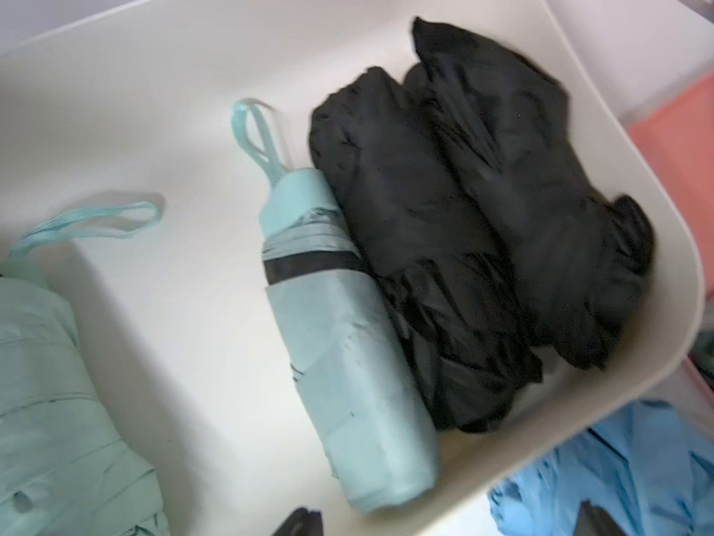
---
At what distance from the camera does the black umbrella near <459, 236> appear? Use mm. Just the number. 188
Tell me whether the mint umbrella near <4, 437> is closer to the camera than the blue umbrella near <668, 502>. Nope
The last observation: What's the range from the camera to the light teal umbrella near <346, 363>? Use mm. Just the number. 187
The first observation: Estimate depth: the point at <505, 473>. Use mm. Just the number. 147
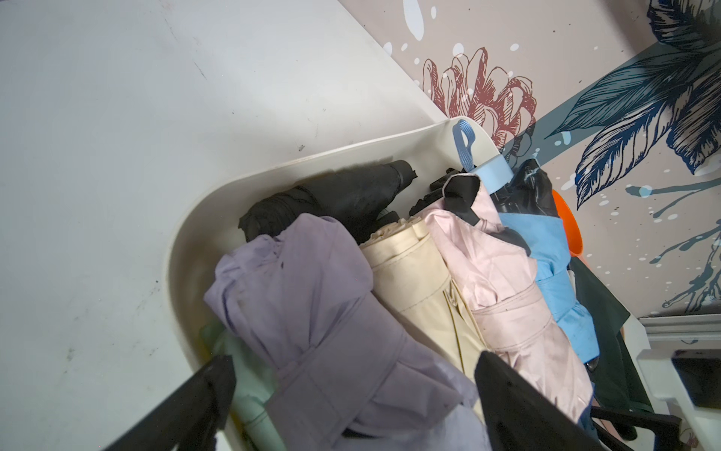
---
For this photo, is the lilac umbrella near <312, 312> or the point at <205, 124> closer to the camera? lilac umbrella near <312, 312>
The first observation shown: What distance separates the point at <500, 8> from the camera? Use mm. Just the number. 223
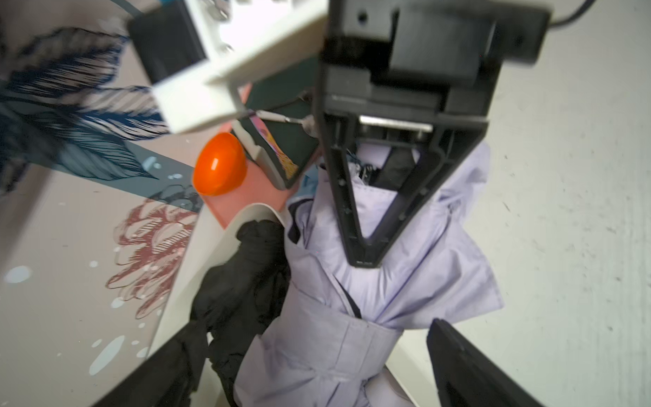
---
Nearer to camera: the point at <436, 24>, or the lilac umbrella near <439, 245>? point at <436, 24>
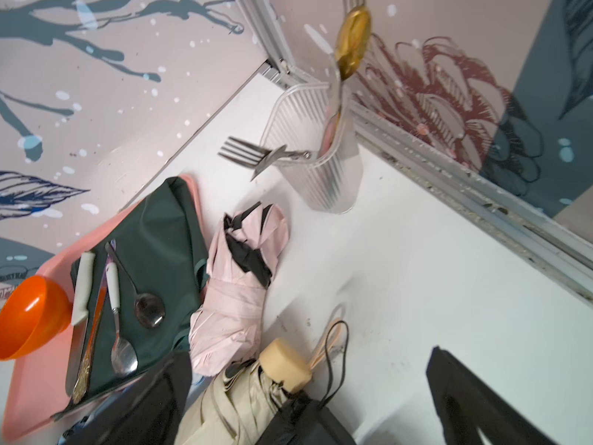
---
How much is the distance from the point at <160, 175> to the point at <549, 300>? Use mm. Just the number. 571
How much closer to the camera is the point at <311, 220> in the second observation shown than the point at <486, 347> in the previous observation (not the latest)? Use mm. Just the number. 105
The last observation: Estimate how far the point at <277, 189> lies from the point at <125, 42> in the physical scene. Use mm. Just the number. 332
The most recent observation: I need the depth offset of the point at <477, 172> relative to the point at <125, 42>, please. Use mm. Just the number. -96
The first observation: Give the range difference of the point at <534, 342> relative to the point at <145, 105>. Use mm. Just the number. -74
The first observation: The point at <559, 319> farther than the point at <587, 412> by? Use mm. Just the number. 27
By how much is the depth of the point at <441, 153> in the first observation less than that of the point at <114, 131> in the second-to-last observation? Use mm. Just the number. 190
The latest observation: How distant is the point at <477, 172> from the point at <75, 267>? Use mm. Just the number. 642
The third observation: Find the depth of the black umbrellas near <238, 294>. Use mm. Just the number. 311
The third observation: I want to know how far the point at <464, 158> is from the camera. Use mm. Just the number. 96
